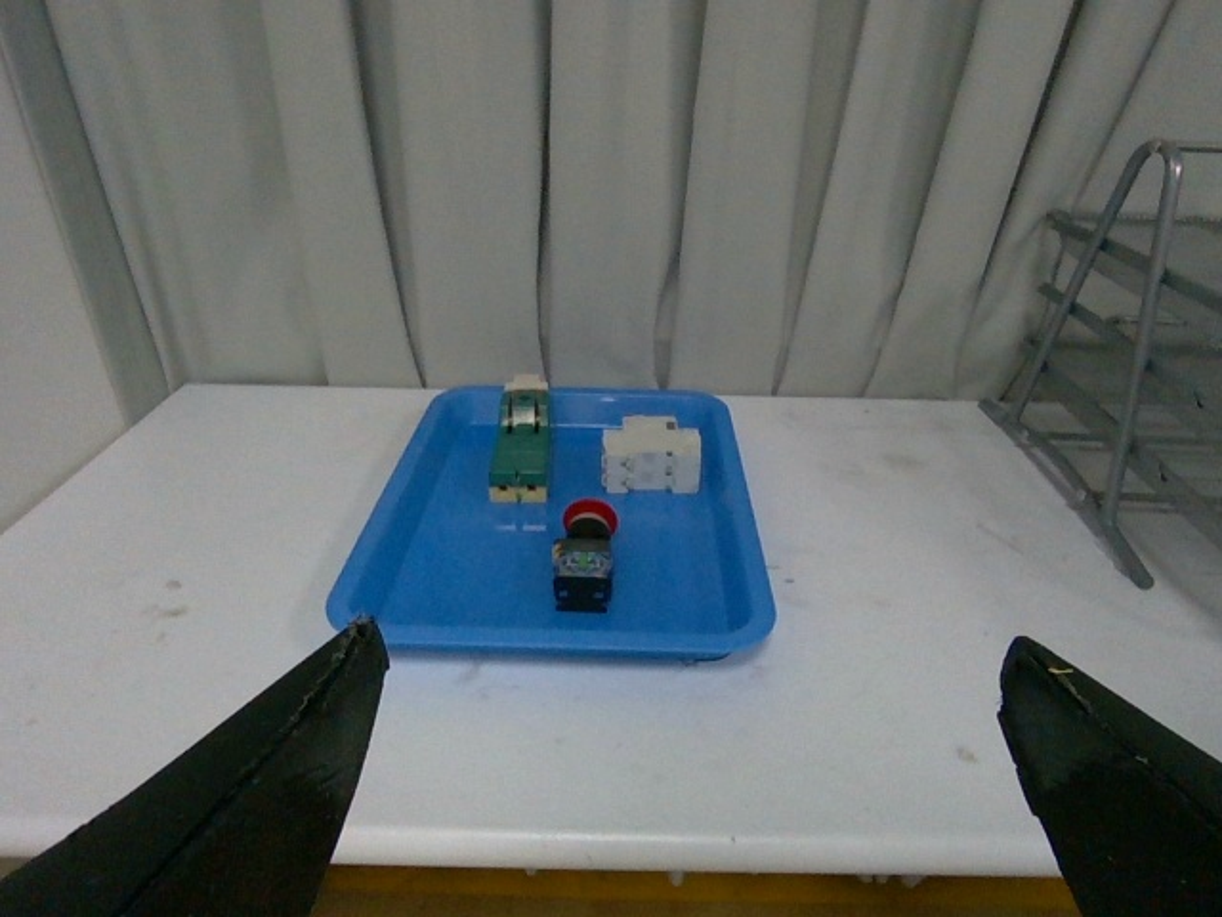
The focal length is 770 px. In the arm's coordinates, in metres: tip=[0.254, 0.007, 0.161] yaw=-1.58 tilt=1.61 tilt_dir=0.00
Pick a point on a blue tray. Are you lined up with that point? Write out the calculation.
Blue tray: at (419, 574)
Spot straight below the gripper: below the picture
Error right in the picture ≈ -0.133 m
Error up in the picture ≈ 0.341 m
Picture right, in the arm's axes = (cos(yaw), sin(yaw)) = (cos(-1.58), sin(-1.58)) = (-0.009, -1.000)
Picture up, in the arm's axes = (-sin(yaw), cos(yaw)) = (1.000, -0.009)
Move = error right · picture right + error up · picture up = -0.133 · (-0.009, -1.000) + 0.341 · (1.000, -0.009) = (0.342, 0.130) m
New position = tip + move = (0.254, 0.007) + (0.342, 0.130) = (0.596, 0.137) m
Length of the move = √(0.342² + 0.130²) = 0.366 m
Lined up (within 0.02 m)? 0.366 ≥ 0.02, so no
